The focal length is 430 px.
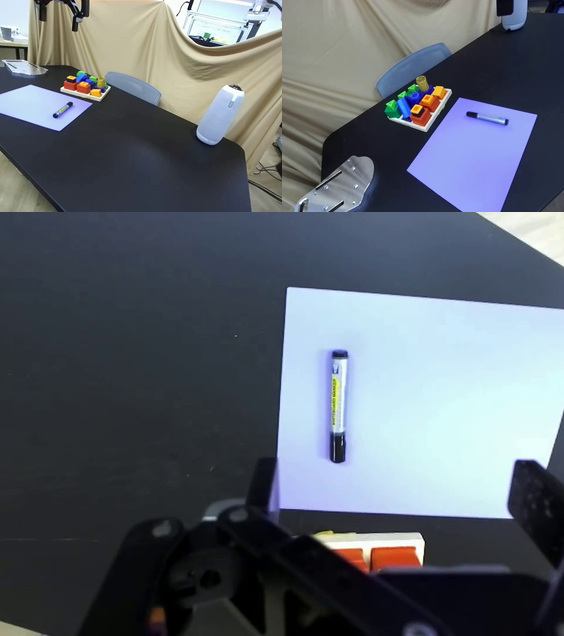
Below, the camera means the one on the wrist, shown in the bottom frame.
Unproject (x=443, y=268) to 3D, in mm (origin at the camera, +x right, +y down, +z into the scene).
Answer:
(165, -158, 430)

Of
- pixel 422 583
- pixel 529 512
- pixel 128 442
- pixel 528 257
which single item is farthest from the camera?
pixel 128 442

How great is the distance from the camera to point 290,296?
0.44 m

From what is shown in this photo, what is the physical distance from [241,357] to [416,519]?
0.968 feet

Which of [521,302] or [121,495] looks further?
[121,495]

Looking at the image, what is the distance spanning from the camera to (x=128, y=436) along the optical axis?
0.50m

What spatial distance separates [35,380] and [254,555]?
46.8 centimetres

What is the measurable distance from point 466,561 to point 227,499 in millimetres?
325

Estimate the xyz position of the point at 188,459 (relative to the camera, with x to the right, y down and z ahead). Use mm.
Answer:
(-108, 41, 511)

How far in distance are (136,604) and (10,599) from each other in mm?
625

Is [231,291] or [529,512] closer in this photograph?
[529,512]

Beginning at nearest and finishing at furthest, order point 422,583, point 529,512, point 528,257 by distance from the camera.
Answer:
1. point 422,583
2. point 529,512
3. point 528,257

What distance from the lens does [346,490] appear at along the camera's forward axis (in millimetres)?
521

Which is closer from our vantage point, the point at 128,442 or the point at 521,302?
the point at 521,302

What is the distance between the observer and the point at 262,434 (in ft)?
1.63

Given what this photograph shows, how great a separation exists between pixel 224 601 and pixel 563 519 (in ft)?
0.33

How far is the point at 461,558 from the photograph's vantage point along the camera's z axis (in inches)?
21.74

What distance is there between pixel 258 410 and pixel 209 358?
0.08 metres

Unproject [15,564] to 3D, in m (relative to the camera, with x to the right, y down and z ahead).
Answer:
(-0.331, 0.175, 0.568)

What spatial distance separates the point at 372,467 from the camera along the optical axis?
509mm

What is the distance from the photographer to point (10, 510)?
0.54m

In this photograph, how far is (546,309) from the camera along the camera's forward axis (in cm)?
44.0

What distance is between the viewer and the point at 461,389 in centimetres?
47.3
